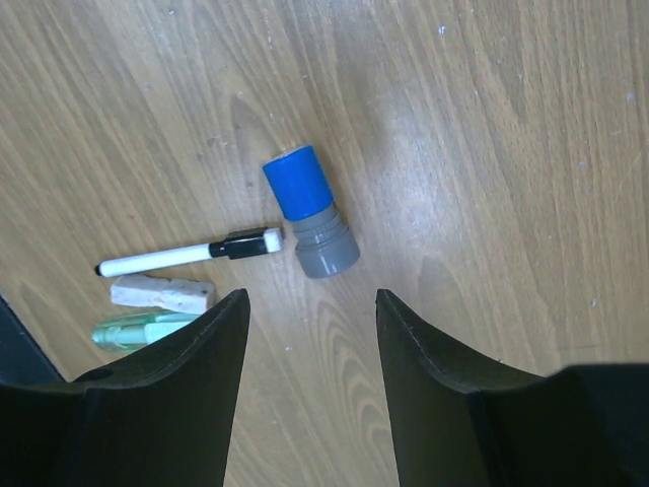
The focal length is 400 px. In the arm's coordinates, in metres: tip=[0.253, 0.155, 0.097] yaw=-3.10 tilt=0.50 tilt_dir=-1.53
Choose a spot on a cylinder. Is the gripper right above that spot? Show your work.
Cylinder: at (311, 212)
Spot straight below the gripper: (314, 245)
Offset right in the image ≈ -0.001 m
Offset up in the image ≈ 0.017 m
Image right, in the arm's axes = (cos(yaw), sin(yaw)) = (cos(-3.10), sin(-3.10)) = (-0.999, -0.042)
Image up, in the arm's axes = (-sin(yaw), cos(yaw)) = (0.042, -0.999)
Move = offset right × image right + offset up × image up = -0.001 × (-0.999, -0.042) + 0.017 × (0.042, -0.999) = (0.002, -0.017) m
New position = tip + move = (0.253, 0.155) + (0.002, -0.017) = (0.255, 0.138) m
Distance to move = √(0.002² + (-0.017)²) = 0.017 m
Lined up (within 0.02 m)? 0.017 < 0.02, so yes
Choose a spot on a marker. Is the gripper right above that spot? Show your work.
Marker: at (188, 255)
Spot straight below the gripper: (314, 245)
Offset right in the image ≈ -0.073 m
Offset up in the image ≈ -0.013 m
Image right, in the arm's axes = (cos(yaw), sin(yaw)) = (cos(-3.10), sin(-3.10)) = (-0.999, -0.042)
Image up, in the arm's axes = (-sin(yaw), cos(yaw)) = (0.042, -0.999)
Move = offset right × image right + offset up × image up = -0.073 × (-0.999, -0.042) + (-0.013) × (0.042, -0.999) = (0.072, 0.016) m
New position = tip + move = (0.253, 0.155) + (0.072, 0.016) = (0.325, 0.171) m
Distance to move = √(0.072² + 0.016²) = 0.074 m
Lined up (within 0.02 m)? 0.074 ≥ 0.02, so no
